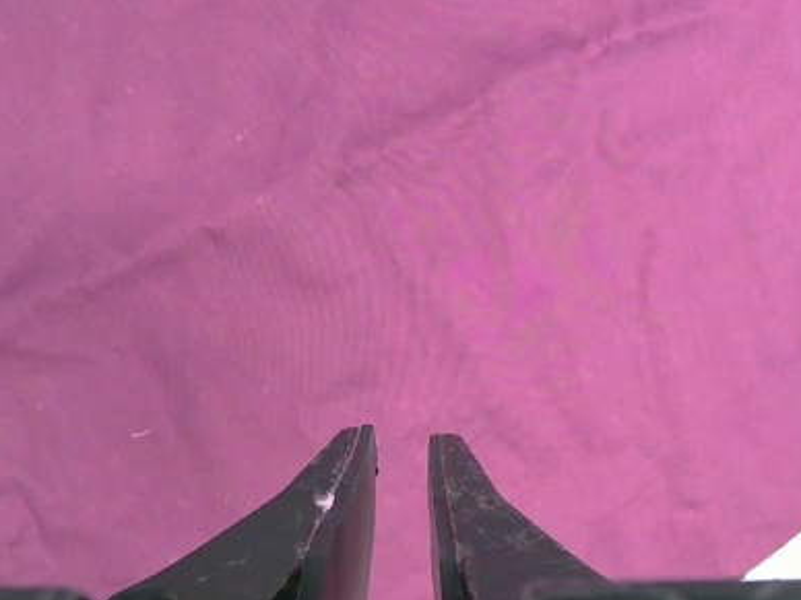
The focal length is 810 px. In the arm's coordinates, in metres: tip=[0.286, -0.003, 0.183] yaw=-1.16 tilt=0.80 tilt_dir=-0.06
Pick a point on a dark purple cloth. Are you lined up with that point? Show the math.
Dark purple cloth: at (184, 163)
Spot straight below the gripper: (223, 319)
Offset right in the picture ≈ -0.011 m
Offset up in the picture ≈ 0.057 m
Picture right, in the arm's axes = (cos(yaw), sin(yaw)) = (cos(-1.16), sin(-1.16)) = (0.399, -0.917)
Picture up, in the arm's axes = (-sin(yaw), cos(yaw)) = (0.917, 0.399)
Move = offset right × picture right + offset up × picture up = -0.011 × (0.399, -0.917) + 0.057 × (0.917, 0.399) = (0.048, 0.033) m
New position = tip + move = (0.286, -0.003) + (0.048, 0.033) = (0.334, 0.030) m
Distance to move = √(0.048² + 0.033²) = 0.058 m
Lined up (within 0.02 m)? 0.058 ≥ 0.02, so no
